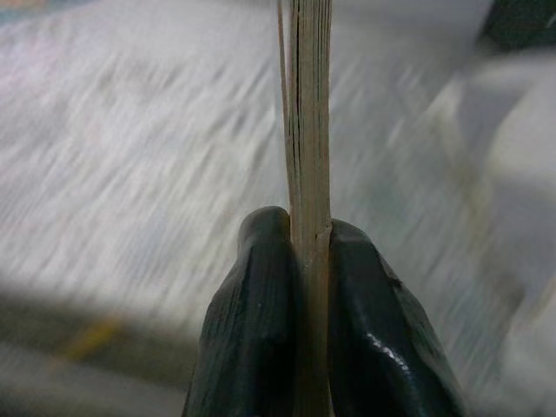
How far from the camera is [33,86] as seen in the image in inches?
22.46

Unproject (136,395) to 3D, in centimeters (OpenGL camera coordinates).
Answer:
(-12.5, -16.2, -30.1)

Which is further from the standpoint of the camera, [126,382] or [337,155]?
[337,155]

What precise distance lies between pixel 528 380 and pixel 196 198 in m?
0.35

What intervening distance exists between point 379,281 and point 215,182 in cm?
38.6

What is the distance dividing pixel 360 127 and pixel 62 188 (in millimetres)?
461

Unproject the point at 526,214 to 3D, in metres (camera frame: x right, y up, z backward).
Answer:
(0.228, -0.007, -0.332)

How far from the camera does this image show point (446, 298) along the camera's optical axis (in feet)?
1.14

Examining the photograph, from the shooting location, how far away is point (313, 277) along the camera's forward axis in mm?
79

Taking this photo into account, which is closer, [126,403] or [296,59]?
[296,59]

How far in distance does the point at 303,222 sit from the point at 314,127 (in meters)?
0.02

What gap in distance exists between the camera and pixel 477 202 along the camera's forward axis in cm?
41.9

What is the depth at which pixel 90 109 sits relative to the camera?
536mm

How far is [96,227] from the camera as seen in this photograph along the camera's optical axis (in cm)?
35.3

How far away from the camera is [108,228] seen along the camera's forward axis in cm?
35.3

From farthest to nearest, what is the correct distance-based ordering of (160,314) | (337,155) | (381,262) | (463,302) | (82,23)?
(82,23)
(337,155)
(463,302)
(160,314)
(381,262)

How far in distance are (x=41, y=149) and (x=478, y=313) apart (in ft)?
1.73

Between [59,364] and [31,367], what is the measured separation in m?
0.03

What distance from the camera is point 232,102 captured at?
619mm

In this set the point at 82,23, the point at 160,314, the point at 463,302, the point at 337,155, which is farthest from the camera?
the point at 82,23

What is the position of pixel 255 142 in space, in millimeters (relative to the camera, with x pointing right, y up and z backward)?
(-40, 94, -525)

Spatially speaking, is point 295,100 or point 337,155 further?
point 337,155

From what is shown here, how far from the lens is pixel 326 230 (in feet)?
0.27
